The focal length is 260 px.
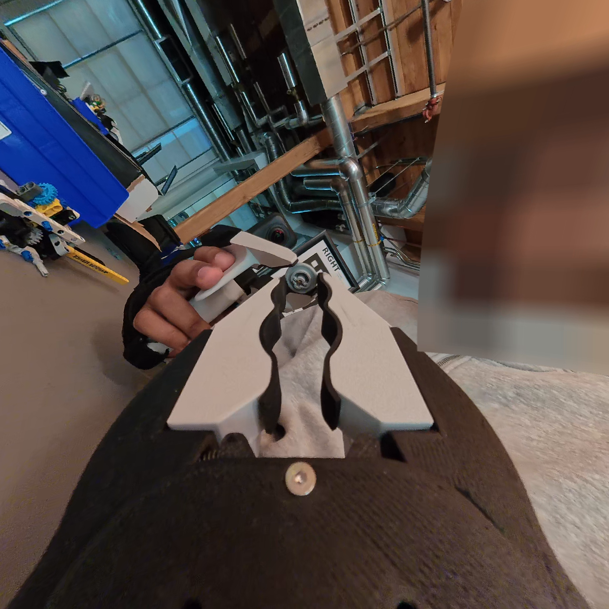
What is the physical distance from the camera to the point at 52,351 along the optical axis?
0.617ft

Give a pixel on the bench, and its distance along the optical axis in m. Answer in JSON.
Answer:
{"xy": [49, 362], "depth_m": 0.178}

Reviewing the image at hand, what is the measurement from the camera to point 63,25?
15.065 ft

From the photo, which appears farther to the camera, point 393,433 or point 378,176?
point 378,176

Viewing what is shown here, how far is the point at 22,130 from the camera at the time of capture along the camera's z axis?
1.056 ft

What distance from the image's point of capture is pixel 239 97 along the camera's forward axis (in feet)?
12.919

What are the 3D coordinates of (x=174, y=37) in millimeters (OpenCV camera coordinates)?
(-2392, -4922, 4718)

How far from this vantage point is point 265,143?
3.772 m

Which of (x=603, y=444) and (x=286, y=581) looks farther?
(x=603, y=444)

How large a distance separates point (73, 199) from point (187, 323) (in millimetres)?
344

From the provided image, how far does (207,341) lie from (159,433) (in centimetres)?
3.3

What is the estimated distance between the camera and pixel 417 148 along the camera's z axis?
2876 millimetres

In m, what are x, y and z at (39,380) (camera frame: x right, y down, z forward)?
(-0.168, 0.048, 0.162)

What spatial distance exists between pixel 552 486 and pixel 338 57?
123.44 inches

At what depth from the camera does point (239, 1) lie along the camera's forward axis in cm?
316.8

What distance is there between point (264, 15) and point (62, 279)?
14.139 ft

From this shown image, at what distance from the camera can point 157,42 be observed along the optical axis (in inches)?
183.00

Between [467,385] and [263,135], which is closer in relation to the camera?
[467,385]
